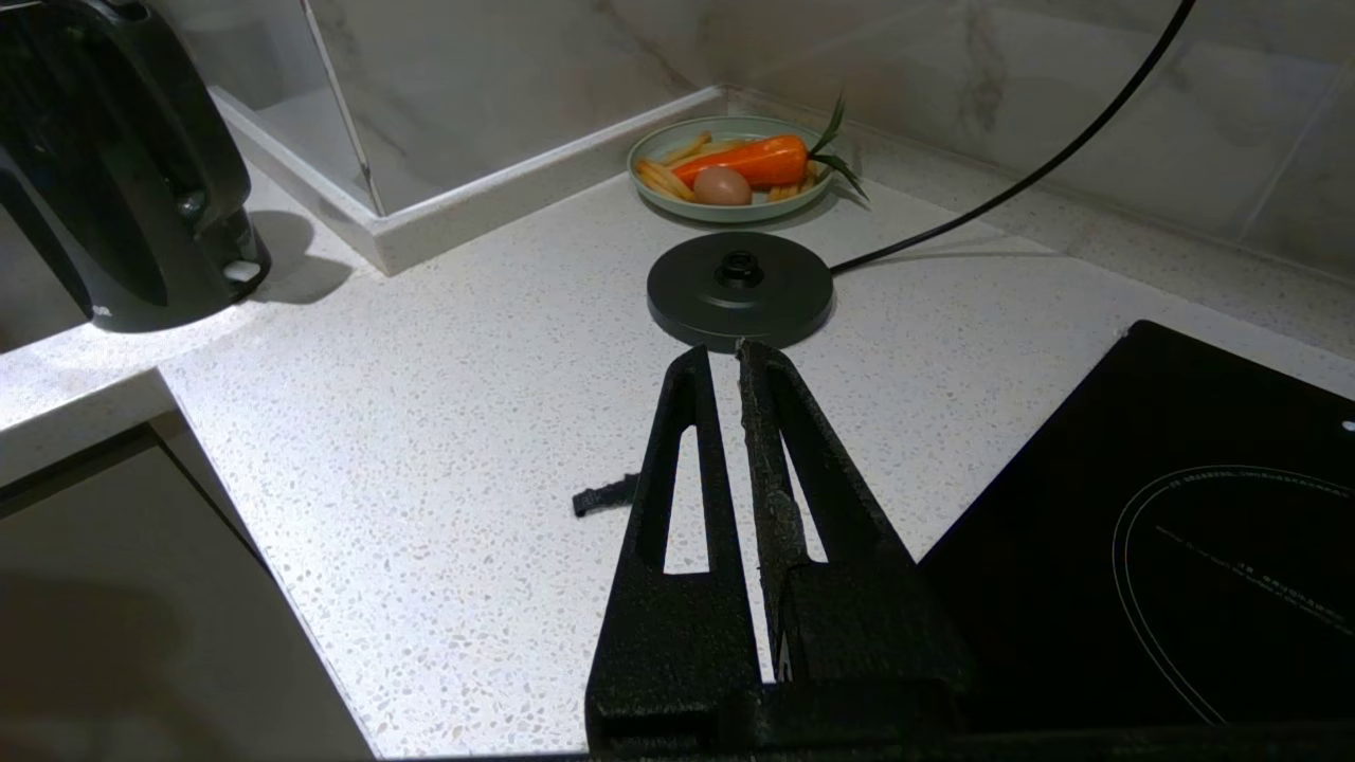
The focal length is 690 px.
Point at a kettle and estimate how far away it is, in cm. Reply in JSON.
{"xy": [118, 170], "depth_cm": 46.6}
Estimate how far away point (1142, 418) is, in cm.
41.8
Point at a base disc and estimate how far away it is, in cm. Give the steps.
Pixel: (740, 288)
Edge pixels: (646, 292), (834, 292)
Apparent size = 834 - 646 = 188 px
Real size: about 14.0 cm
Depth = focal length * real size / apparent size = 690 * 14.0 / 188 = 51.4 cm
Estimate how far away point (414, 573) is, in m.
0.36
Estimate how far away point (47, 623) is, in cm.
55.0
